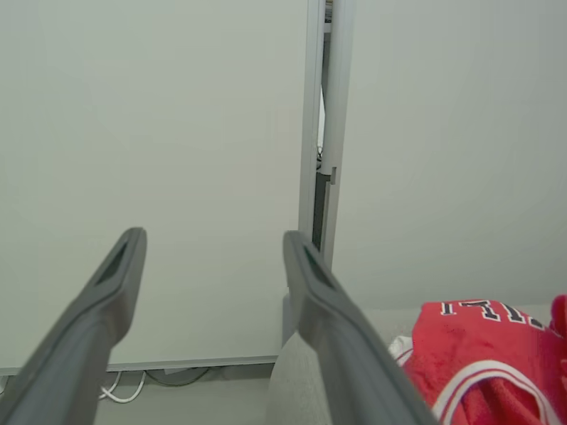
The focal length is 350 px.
What's the depth to point (x=299, y=102)? Answer in inches.
Answer:
Approximately 25.3 inches
Looking at this photo, what's the depth of point (x=459, y=25)? Answer in inches.
Answer:
Approximately 25.9 inches
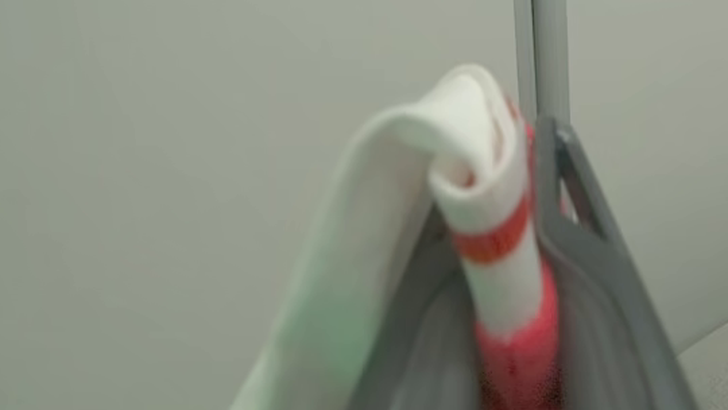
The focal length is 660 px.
What's the depth to point (x=91, y=305)? Answer in inches.
Answer:
Approximately 23.9 inches
Looking at this photo, what's the depth of point (x=171, y=296)? Answer in inches.
Answer:
Approximately 24.9 inches
